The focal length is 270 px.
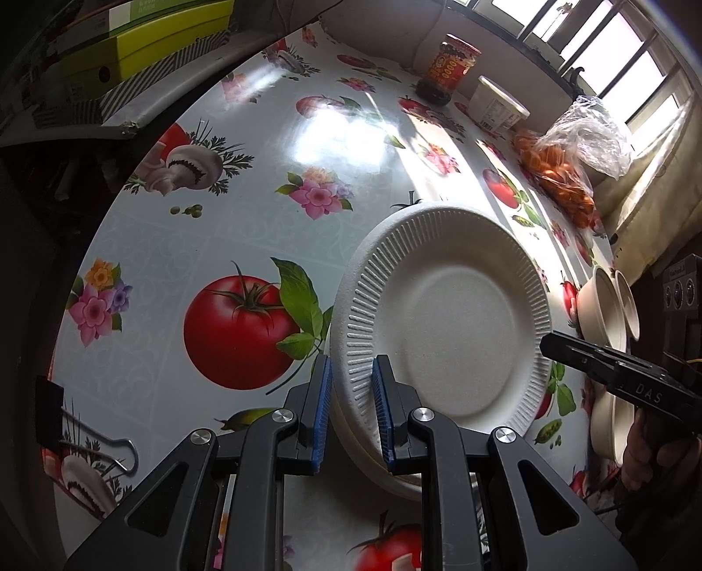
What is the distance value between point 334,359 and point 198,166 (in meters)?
0.184

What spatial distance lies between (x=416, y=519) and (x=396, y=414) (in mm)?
121

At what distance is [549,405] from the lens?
195mm

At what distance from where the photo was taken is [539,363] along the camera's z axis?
158mm

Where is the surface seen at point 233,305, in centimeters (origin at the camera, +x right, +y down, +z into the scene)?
(-6.8, 0.6, 14.9)

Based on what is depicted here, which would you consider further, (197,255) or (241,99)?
(241,99)

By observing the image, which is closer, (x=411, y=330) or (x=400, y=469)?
(x=400, y=469)

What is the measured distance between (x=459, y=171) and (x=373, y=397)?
10.99 inches

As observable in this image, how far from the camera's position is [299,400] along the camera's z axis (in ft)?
0.294

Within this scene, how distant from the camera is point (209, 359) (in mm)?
133

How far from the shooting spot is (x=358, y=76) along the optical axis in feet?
1.069

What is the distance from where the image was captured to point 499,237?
0.167m

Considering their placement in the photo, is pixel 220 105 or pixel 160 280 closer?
pixel 160 280

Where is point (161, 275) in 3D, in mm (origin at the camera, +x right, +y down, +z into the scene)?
(-118, -12, 139)

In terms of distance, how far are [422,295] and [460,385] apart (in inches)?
2.36

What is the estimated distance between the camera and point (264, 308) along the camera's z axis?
0.155 meters

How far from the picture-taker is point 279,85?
0.252 metres

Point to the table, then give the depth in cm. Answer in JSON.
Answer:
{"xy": [176, 246], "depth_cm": 14.9}
